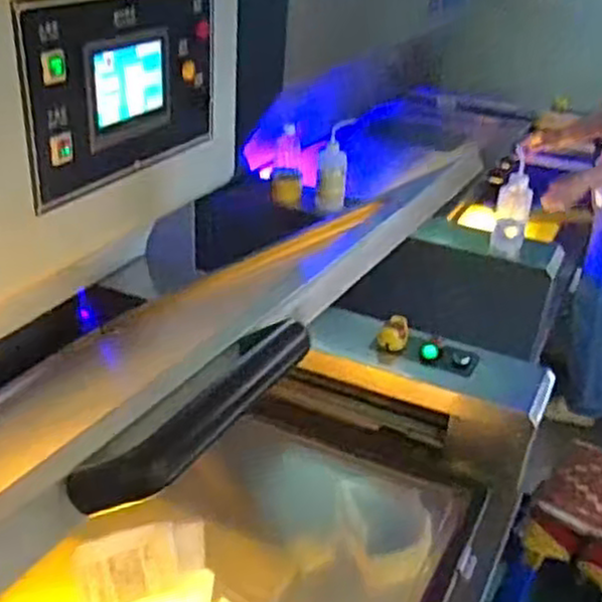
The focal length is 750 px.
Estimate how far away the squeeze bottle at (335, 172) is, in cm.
178.8
